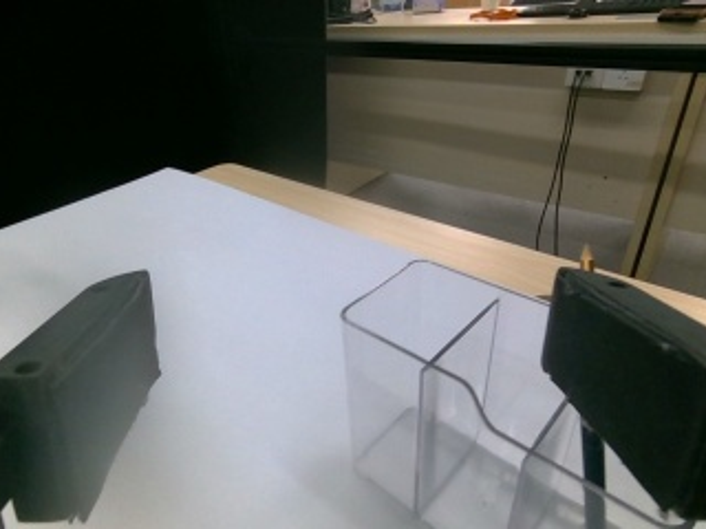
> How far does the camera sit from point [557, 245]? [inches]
The depth is 62.2 inches.
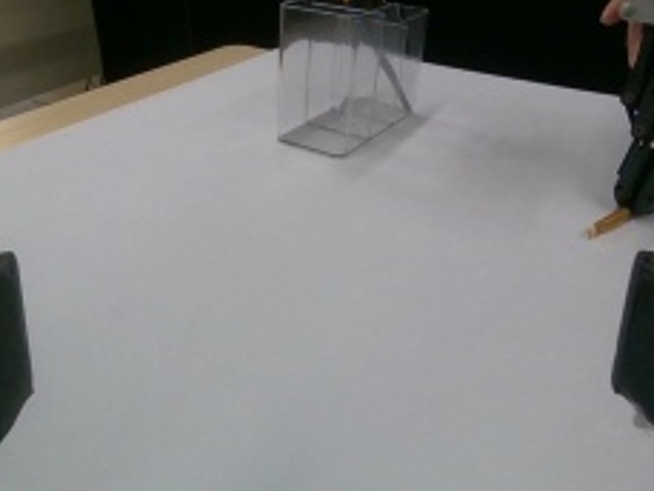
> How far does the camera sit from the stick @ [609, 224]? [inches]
The depth is 15.3 inches.
